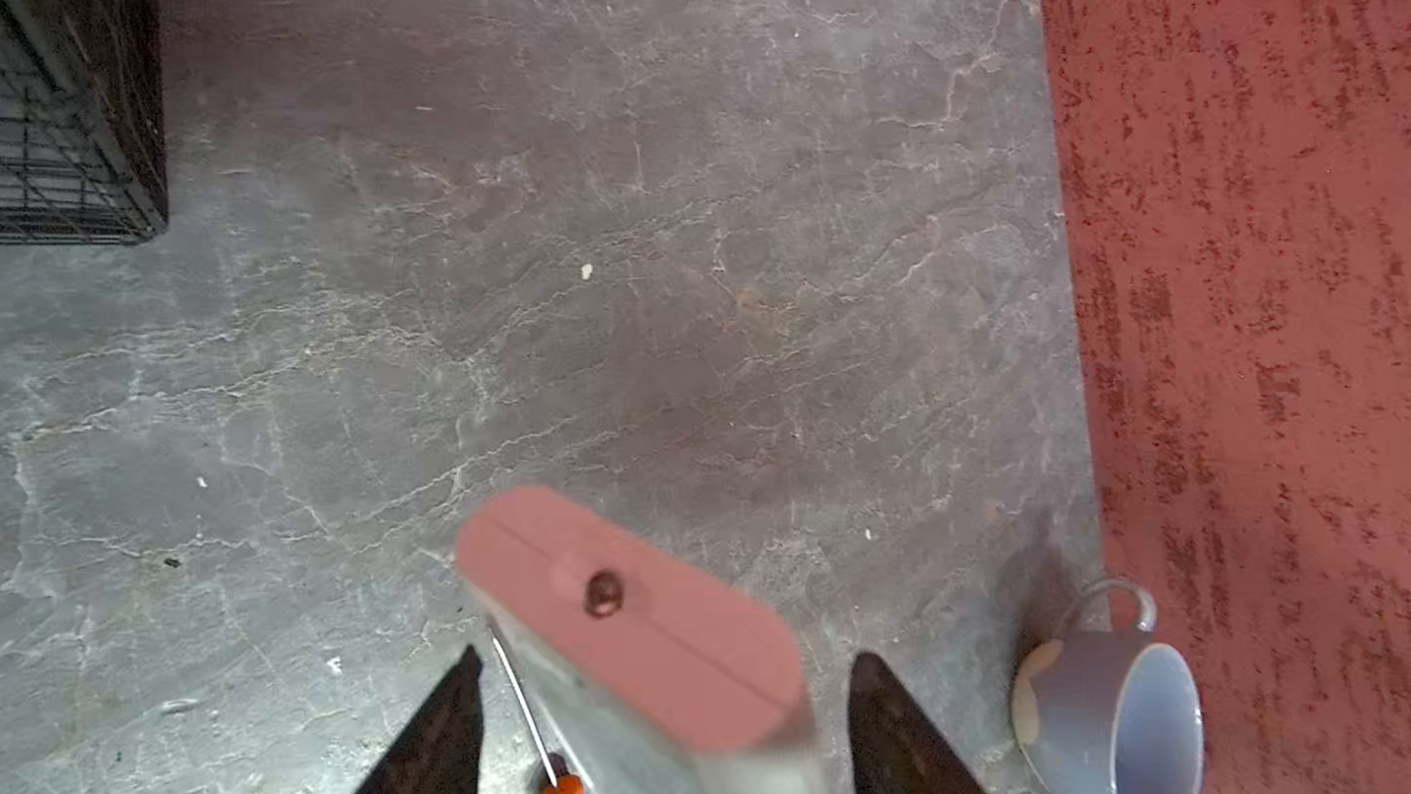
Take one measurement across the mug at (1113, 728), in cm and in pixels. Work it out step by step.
Real size: about 12.1 cm
Edges: (1035, 771), (1195, 685)
Size in pixels = sqrt((1195 - 1035)^2 + (771 - 685)^2) = 182 px
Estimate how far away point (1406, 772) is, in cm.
45.1
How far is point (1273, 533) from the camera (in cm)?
50.5
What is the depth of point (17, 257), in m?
0.215
